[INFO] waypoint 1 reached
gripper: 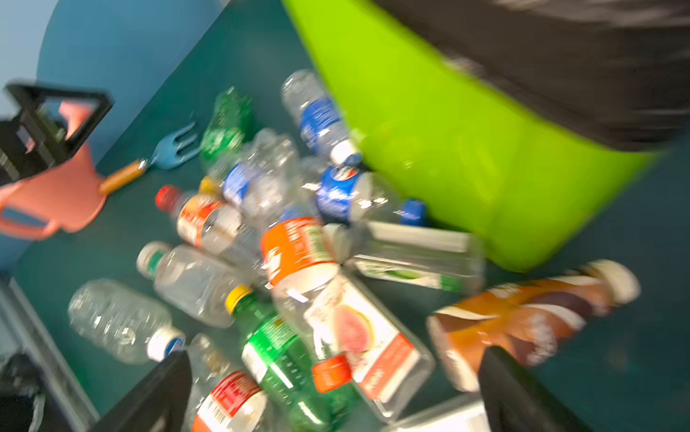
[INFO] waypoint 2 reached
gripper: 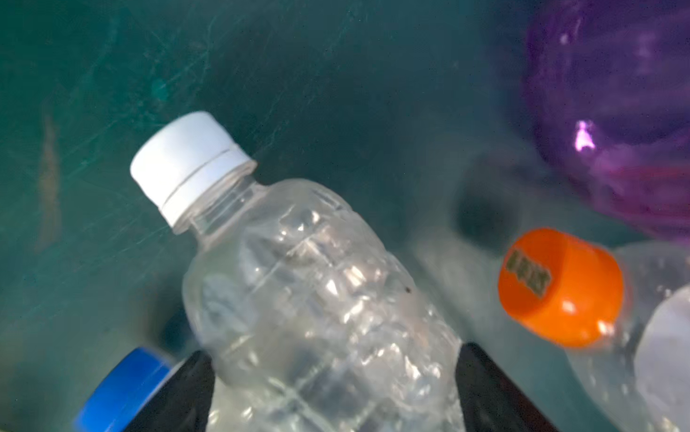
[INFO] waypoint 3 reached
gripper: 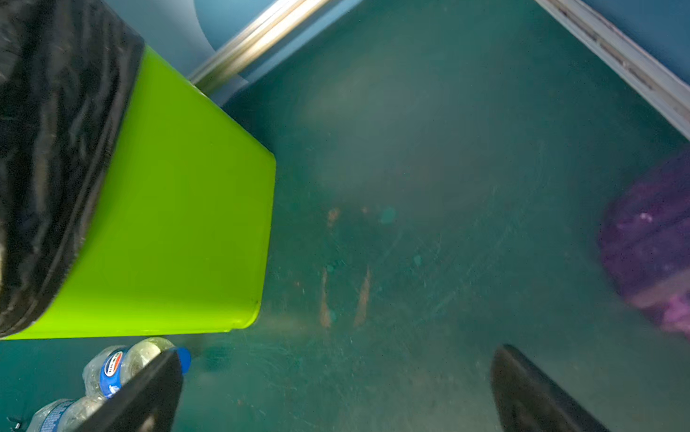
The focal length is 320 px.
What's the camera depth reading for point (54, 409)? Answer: approximately 0.421 m
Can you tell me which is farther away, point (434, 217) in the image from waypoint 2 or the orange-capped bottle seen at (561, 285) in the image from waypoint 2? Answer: point (434, 217) in the image from waypoint 2
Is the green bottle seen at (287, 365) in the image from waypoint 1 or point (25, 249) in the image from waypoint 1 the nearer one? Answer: the green bottle seen at (287, 365) in the image from waypoint 1
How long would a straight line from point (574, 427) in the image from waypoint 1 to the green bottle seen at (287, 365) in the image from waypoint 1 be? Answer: approximately 0.251 m
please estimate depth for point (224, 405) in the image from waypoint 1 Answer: approximately 0.290 m
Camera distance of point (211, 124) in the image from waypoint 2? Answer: approximately 0.097 m
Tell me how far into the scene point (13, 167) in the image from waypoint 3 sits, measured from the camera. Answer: approximately 0.170 m
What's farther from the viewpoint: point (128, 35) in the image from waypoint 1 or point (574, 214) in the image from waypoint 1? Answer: point (128, 35) in the image from waypoint 1
